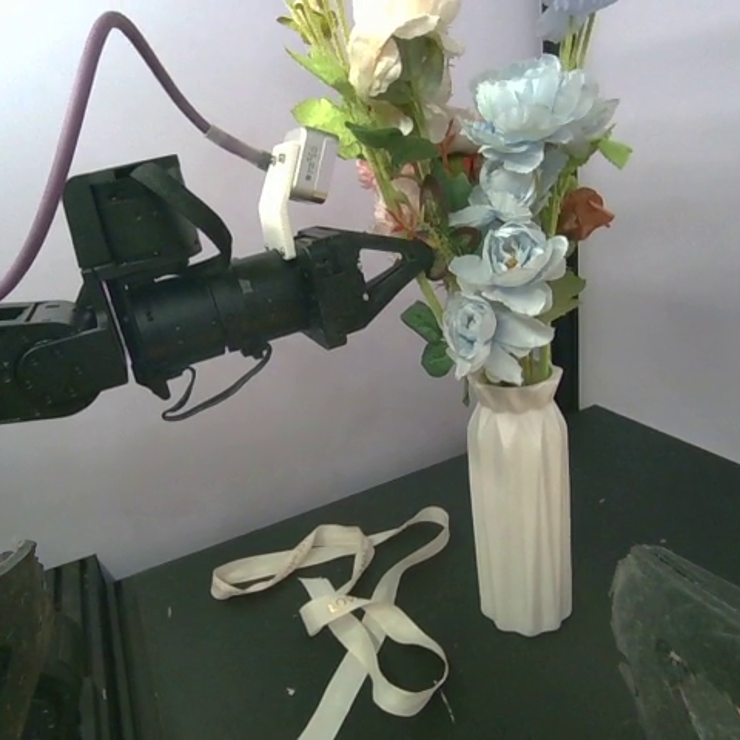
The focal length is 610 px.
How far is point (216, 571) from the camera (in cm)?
66.5
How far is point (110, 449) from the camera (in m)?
0.724
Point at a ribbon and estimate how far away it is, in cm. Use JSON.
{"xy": [330, 608], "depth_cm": 57.4}
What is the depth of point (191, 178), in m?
0.678
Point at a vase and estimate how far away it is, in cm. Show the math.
Location: (515, 435)
Opposite edges: (472, 505), (569, 501)
Span in the image = √((569 - 472)² + (505 - 501)²) = 97 px
True span ≈ 7.8 cm
Depth = focal length × true span / span in the image = 610 × 7.8 / 97 = 49.1 cm
